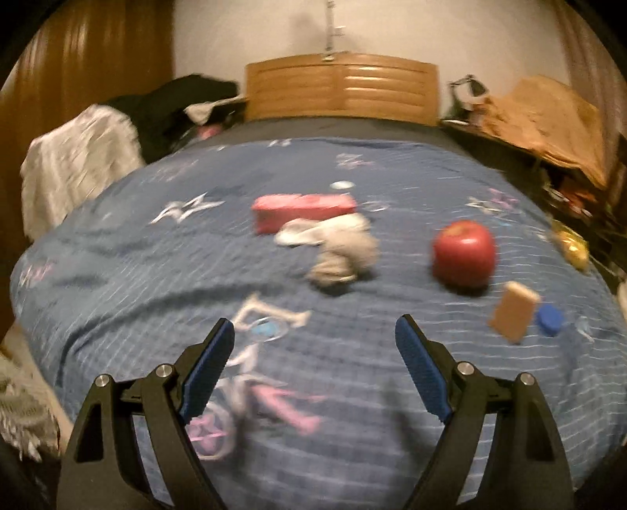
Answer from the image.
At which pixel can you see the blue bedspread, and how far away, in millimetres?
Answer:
164,267, 259 mm
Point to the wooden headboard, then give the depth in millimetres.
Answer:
341,88, 1450 mm
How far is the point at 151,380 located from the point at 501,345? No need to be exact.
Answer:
Somewhere around 254 mm.
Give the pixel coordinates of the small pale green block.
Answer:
I can't see the small pale green block here.
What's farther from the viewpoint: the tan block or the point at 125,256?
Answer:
The point at 125,256 is the farther one.
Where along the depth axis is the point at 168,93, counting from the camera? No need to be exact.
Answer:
Its depth is about 1234 mm.
